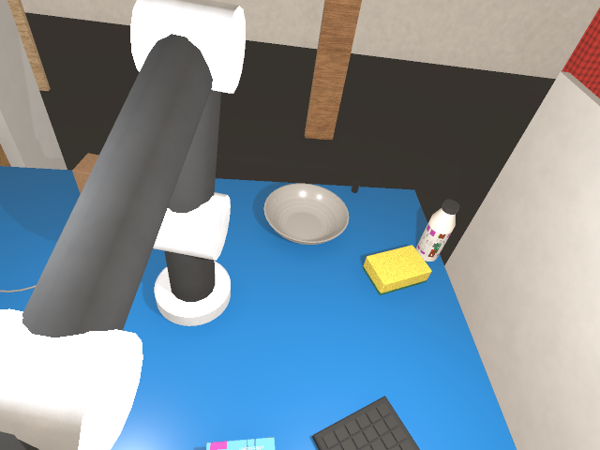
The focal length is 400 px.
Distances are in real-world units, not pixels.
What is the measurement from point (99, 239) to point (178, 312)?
1.163 ft

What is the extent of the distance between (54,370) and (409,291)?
2.113 feet

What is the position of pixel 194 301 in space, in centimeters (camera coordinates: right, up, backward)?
(-17.7, -12.8, -67.7)

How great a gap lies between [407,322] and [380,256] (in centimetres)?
13.5

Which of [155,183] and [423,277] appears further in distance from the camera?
[423,277]

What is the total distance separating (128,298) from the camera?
1.135 feet

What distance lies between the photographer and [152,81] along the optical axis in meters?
0.41

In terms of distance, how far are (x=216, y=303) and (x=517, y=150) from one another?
2.540 ft

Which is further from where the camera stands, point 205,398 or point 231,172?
point 231,172

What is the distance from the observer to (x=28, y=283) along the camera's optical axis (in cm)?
70.3

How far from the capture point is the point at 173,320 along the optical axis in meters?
0.67

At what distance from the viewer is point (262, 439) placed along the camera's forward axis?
0.55m

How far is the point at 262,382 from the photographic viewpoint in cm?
63.2

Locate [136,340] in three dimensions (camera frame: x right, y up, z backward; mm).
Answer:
(-137, -97, -338)

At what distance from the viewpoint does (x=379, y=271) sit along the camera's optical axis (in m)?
0.77

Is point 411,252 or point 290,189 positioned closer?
point 411,252

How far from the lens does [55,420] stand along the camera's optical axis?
267 mm
